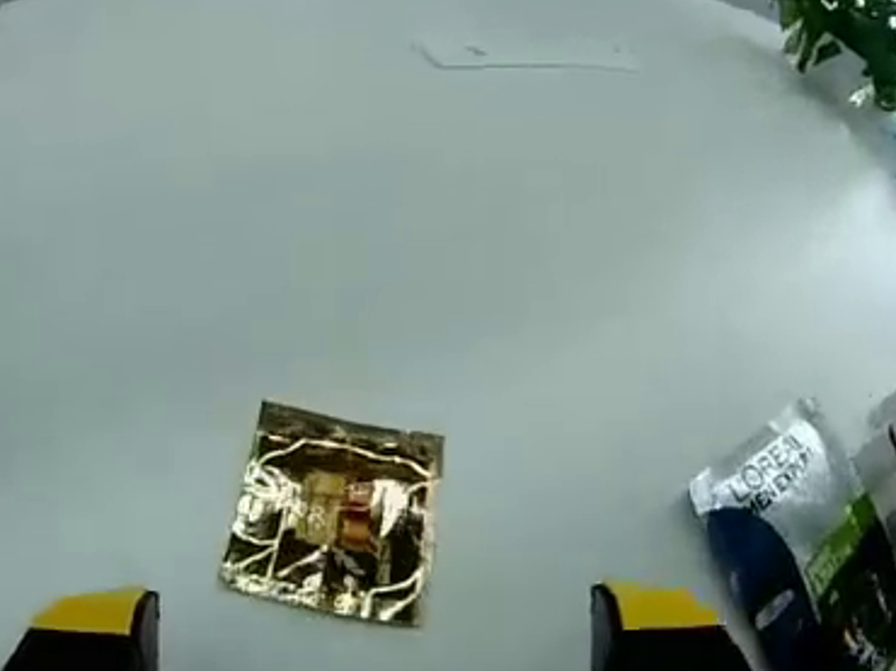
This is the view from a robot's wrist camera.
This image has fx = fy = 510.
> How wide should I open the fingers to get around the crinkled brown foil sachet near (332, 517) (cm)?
I'd say 6 cm.
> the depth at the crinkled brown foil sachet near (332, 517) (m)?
Roughly 0.16 m.
